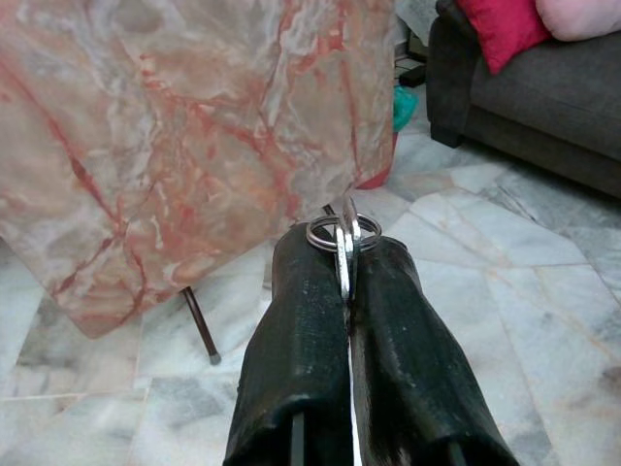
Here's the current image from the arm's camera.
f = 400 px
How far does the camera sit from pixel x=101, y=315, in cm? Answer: 74.3 cm
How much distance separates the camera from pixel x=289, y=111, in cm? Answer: 80.6 cm
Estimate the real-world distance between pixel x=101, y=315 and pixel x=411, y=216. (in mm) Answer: 931 mm
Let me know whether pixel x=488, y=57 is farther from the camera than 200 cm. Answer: no
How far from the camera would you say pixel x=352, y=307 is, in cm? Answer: 7.6 cm
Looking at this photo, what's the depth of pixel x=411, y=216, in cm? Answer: 128.8 cm
